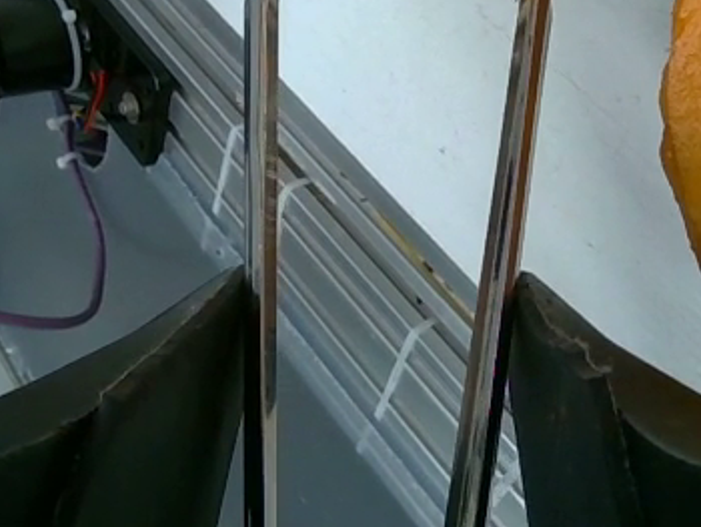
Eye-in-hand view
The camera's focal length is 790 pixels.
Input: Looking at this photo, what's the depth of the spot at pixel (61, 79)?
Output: About 49.4 cm from the camera.
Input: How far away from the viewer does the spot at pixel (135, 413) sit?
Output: About 9.0 cm from the camera.
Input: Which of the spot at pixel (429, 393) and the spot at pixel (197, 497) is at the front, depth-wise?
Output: I'd say the spot at pixel (197, 497).
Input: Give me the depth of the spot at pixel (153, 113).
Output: I'd estimate 46.6 cm.
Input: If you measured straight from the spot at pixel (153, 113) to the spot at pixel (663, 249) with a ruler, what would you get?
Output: It comes to 32.4 cm.
